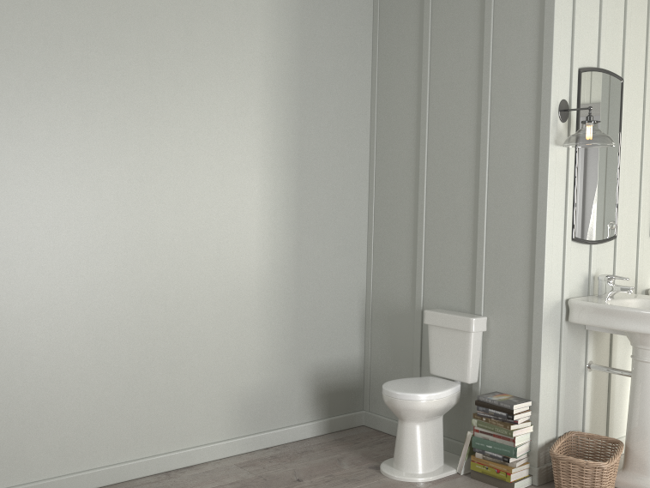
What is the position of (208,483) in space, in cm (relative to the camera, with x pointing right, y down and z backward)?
(-56, 114, -359)

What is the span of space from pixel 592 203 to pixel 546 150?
18.2 inches

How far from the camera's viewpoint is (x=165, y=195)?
3626mm

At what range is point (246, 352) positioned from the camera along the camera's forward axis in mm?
4011

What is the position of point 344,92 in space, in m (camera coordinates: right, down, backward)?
(0.11, -0.87, -4.37)

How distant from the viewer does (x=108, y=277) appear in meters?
3.45

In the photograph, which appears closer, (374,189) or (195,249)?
(195,249)

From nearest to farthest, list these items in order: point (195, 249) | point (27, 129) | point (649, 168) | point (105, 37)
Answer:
point (27, 129) < point (105, 37) < point (195, 249) < point (649, 168)

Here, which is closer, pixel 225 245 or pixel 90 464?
pixel 90 464

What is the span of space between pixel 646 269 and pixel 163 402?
275 cm

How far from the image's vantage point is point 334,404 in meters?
4.47

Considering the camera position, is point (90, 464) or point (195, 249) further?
point (195, 249)

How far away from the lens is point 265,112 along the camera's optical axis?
400cm

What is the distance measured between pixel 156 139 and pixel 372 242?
154 cm

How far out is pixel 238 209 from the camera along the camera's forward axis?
3.92 meters

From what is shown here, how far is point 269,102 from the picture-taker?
402cm

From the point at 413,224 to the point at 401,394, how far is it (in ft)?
3.39

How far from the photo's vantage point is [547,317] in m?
3.74

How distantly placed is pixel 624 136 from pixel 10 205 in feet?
10.1

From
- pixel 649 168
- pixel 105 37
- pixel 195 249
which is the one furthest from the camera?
pixel 649 168

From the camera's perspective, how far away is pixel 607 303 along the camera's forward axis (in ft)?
12.5

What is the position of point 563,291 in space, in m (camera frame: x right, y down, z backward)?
(1.16, 0.23, -3.82)

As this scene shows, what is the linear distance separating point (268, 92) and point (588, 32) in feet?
5.30
